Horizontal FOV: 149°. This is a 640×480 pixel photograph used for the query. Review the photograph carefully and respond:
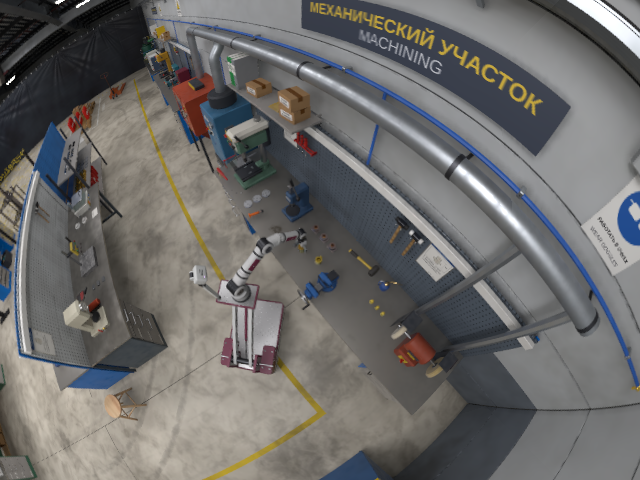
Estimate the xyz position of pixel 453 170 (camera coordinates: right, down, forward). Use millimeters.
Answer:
(508, -264, 815)

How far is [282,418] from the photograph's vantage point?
2175 mm

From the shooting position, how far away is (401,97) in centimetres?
100.0

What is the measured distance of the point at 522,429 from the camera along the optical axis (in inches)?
44.07

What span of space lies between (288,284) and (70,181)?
453.4 cm

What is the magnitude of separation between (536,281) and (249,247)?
3039 mm

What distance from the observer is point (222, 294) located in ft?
6.26

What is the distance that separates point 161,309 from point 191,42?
12.131 ft

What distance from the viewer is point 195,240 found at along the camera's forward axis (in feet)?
10.38

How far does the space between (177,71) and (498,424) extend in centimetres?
696.0

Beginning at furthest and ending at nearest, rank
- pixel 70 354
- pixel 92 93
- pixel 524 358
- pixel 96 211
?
pixel 92 93
pixel 96 211
pixel 70 354
pixel 524 358

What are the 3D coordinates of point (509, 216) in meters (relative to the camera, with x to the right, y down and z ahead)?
(0.692, -0.086, 0.709)

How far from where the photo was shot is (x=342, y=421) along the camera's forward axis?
2.18 metres

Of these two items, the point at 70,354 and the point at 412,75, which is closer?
the point at 412,75

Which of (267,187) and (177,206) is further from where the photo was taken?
(177,206)

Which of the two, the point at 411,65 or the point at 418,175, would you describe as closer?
the point at 411,65

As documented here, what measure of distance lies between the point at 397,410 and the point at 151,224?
4.30 metres

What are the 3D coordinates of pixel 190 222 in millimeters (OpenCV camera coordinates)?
(-1925, -260, 3300)

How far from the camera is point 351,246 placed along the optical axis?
2.25 meters

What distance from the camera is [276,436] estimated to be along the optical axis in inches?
81.25

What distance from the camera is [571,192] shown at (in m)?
0.58

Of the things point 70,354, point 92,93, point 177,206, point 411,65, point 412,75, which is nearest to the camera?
point 411,65

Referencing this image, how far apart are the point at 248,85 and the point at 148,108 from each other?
232.73 inches
